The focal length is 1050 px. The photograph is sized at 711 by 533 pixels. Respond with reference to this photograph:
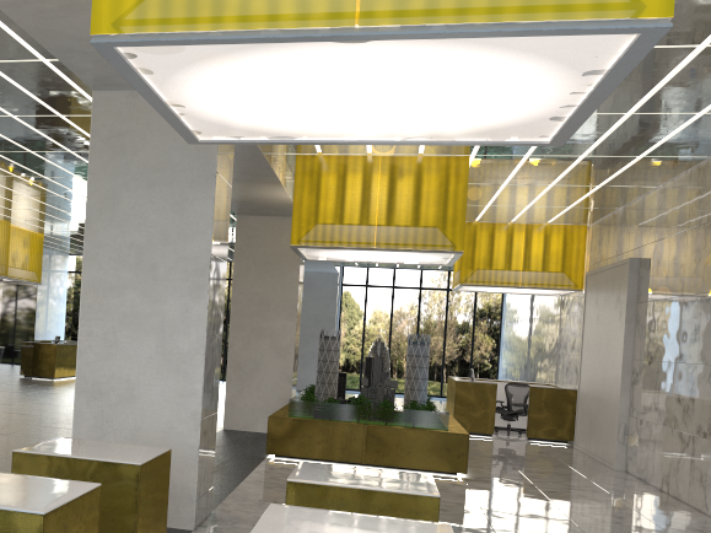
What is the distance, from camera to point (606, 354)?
2708cm

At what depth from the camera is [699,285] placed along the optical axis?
67.9 feet

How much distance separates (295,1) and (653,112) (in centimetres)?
1155

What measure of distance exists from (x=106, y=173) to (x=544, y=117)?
20.2 ft

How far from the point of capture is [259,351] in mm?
26507

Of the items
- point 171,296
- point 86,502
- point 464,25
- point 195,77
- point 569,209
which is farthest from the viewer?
point 569,209

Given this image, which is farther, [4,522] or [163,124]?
[163,124]

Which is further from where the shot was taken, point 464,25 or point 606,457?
point 606,457

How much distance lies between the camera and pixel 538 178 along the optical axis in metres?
23.3

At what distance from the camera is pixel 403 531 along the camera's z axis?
24.8 feet

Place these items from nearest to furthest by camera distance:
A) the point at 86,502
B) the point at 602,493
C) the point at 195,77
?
the point at 195,77, the point at 86,502, the point at 602,493

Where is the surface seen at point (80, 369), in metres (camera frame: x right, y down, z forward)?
(-3.32, 1.26, 12.78)

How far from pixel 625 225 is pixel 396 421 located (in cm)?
870

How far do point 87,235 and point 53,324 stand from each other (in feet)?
128

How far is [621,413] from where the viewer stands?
25102mm

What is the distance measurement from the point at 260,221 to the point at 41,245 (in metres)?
17.1

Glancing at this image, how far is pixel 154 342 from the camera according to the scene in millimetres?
12780

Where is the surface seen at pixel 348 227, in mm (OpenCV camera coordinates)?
(-164, -723, 20737)

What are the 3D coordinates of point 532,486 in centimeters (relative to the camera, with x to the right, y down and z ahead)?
(303, 399, 2057)

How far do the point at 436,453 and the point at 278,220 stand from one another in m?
8.24

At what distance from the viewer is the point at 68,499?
7.27 m

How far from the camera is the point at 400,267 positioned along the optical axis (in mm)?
51152

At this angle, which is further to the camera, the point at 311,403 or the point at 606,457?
the point at 606,457
